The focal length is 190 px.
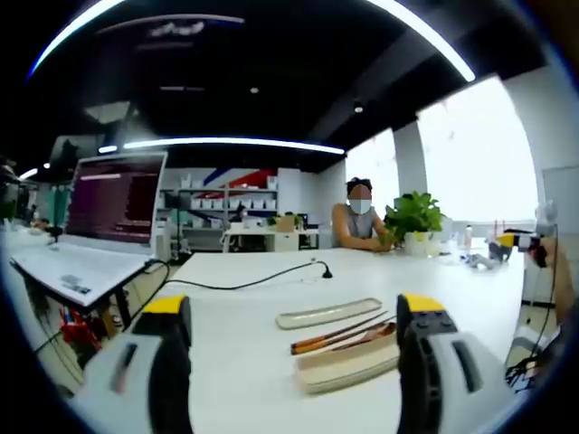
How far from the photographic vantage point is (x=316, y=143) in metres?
4.16

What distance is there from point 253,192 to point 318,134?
2.34 m

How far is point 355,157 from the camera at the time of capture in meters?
4.11

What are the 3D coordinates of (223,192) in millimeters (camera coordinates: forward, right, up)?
(4772, -1917, 608)

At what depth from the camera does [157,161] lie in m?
0.35

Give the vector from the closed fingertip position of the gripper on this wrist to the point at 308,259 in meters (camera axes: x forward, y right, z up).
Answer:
(0.848, 0.075, -0.180)

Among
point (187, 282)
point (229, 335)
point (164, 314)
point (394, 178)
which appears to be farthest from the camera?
point (394, 178)

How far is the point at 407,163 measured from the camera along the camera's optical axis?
261.2 centimetres

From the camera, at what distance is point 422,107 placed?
203.5cm

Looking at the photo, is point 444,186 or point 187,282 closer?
point 187,282

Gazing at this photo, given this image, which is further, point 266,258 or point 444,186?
point 444,186

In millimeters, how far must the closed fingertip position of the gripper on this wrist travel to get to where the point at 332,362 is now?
180

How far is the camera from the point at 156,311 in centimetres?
7.2

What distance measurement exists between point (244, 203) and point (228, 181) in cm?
77.8

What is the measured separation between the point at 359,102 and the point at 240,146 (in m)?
3.01

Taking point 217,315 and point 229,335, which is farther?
point 217,315

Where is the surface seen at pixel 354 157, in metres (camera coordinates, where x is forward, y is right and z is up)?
(4.133, 1.377, 1.333)

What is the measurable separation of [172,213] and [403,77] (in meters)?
4.59

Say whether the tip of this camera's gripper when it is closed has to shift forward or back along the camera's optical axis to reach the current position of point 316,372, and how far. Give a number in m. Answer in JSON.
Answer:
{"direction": "forward", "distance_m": 0.058}

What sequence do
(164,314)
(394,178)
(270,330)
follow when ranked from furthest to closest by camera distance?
(394,178), (270,330), (164,314)

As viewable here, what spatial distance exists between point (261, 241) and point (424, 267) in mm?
3294

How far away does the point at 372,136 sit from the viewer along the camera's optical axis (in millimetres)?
3390

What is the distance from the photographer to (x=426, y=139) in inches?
87.27

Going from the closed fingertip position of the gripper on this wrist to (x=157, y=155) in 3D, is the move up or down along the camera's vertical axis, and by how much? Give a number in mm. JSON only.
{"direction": "up", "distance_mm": 194}

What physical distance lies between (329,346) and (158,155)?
1.759ft

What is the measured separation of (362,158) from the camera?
3.87 m

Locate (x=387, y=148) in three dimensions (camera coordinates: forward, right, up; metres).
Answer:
(3.114, 1.743, 1.248)
